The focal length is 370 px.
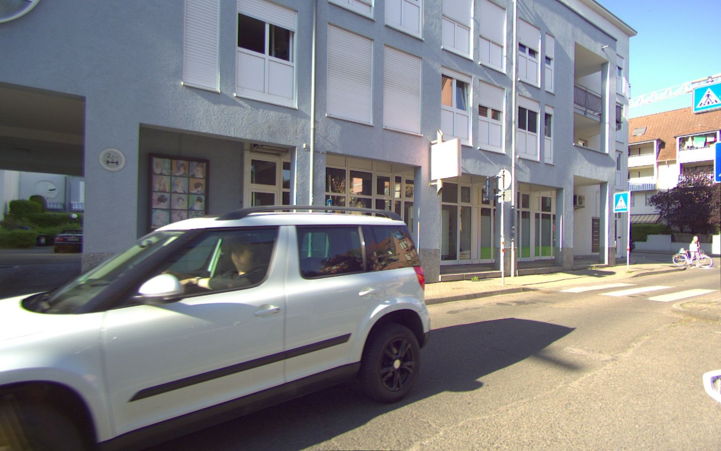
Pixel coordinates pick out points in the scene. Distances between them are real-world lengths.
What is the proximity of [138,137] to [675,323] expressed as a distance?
1122 cm

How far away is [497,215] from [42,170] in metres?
18.1

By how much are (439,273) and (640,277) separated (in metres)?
14.1

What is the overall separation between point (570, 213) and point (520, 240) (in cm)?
229

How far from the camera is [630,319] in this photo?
654 centimetres

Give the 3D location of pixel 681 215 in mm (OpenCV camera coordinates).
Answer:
(29925, -1167, 34813)

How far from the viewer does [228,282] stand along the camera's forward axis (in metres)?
2.42

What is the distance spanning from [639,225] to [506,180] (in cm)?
3728

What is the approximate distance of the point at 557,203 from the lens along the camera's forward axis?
15.6 m

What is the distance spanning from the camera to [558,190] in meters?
15.5

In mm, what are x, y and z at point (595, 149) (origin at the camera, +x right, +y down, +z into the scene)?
(10929, -3538, 17371)

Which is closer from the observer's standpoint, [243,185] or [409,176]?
[243,185]

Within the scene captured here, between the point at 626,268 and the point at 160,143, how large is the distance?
17.9m

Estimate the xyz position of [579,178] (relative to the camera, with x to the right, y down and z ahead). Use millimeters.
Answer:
(10130, -2253, 17328)

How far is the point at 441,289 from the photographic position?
381 cm

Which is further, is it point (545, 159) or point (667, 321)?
point (545, 159)

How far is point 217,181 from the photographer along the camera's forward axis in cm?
937

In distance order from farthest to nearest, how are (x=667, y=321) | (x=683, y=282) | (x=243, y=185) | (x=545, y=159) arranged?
(x=545, y=159)
(x=683, y=282)
(x=243, y=185)
(x=667, y=321)

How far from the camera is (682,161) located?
40.3 meters

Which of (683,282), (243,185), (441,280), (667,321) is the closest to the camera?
(441,280)

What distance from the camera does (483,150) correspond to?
12.6m

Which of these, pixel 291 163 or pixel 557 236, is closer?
pixel 291 163

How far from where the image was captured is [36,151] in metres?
12.0
